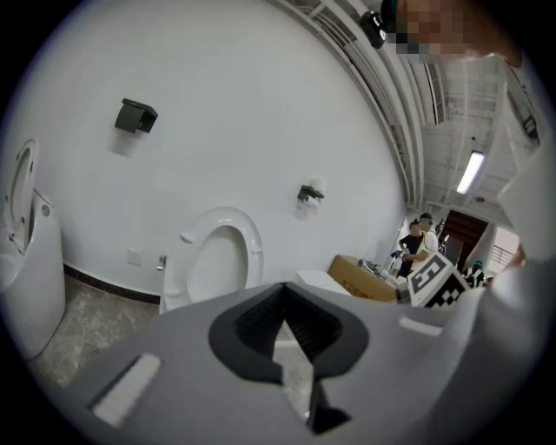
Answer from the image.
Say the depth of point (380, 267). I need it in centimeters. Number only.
139.7
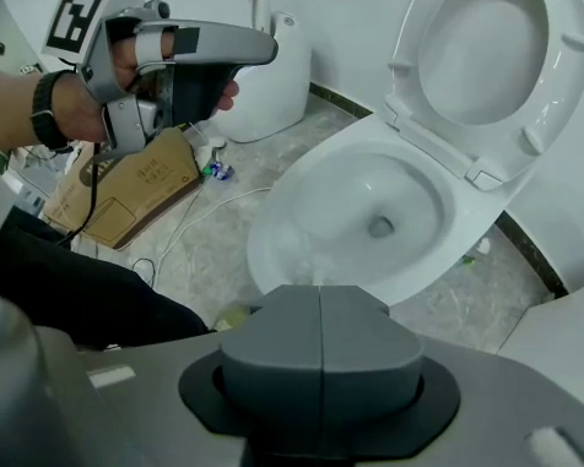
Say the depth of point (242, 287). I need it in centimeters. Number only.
72.2
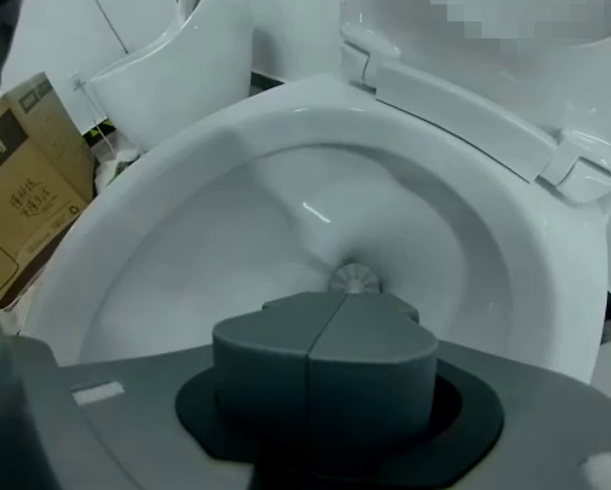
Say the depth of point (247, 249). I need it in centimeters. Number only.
24.1
